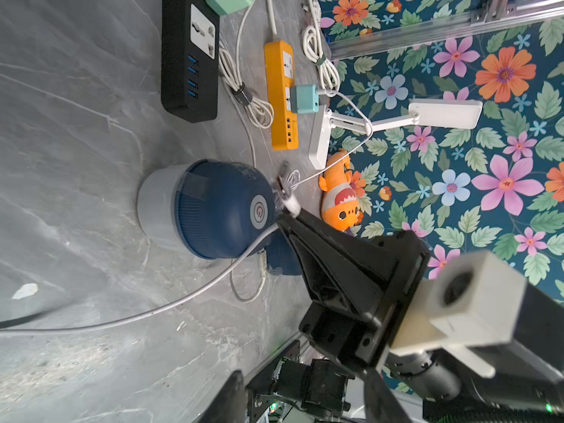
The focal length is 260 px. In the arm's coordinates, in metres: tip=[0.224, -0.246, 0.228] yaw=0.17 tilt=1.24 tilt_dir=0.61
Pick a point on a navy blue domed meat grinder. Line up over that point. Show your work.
Navy blue domed meat grinder: pixel (207, 205)
Going straight down, the gripper lands at: (6, 310)
Gap right in the picture ≈ 0.080 m
Gap up in the picture ≈ 0.066 m
Picture right, in the arm's axes = (cos(yaw), sin(yaw)) = (cos(0.17), sin(0.17)) = (0.986, 0.169)
Picture up, in the arm's axes = (-sin(yaw), cos(yaw)) = (-0.169, 0.986)
Move = gap right × picture right + gap up × picture up = 0.080 × (0.986, 0.169) + 0.066 × (-0.169, 0.986) = (0.068, 0.079) m
Goal = tip + move = (0.224, -0.246) + (0.068, 0.079) = (0.292, -0.167) m
Length of the move = √(0.068² + 0.079²) = 0.104 m
Lined up before the move (within 0.02 m)? 0.104 ≥ 0.02, so no
